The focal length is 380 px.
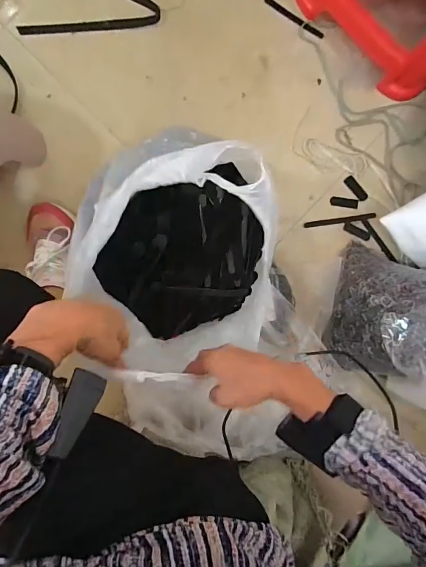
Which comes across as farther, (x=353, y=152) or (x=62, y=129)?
(x=353, y=152)

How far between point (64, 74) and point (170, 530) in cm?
70.7

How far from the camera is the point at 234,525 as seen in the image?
306mm

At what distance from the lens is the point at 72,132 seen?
0.659 meters

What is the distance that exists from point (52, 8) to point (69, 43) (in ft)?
0.200

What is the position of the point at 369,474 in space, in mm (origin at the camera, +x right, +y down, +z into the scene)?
(132, 161, 321)

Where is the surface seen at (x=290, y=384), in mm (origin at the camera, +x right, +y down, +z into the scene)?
(75, 98, 368)

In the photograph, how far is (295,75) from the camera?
707mm

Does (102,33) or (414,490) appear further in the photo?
(102,33)

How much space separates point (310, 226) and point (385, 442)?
474mm

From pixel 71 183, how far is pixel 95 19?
0.950 feet

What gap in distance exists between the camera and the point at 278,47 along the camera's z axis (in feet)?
2.298

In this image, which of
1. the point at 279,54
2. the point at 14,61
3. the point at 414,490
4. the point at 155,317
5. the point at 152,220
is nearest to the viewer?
the point at 414,490

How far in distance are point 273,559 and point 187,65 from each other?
28.73 inches

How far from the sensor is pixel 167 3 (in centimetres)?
66.2

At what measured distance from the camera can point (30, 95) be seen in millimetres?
638

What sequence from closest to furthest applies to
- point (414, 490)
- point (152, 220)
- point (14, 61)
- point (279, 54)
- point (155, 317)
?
1. point (414, 490)
2. point (152, 220)
3. point (155, 317)
4. point (14, 61)
5. point (279, 54)

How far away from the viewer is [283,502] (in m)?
0.531

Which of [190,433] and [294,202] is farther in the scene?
[294,202]

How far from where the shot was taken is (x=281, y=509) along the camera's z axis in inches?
20.59

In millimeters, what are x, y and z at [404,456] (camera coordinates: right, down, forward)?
(158, 143, 316)

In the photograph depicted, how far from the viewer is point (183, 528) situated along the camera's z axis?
0.968ft

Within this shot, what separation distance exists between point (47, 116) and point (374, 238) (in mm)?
645
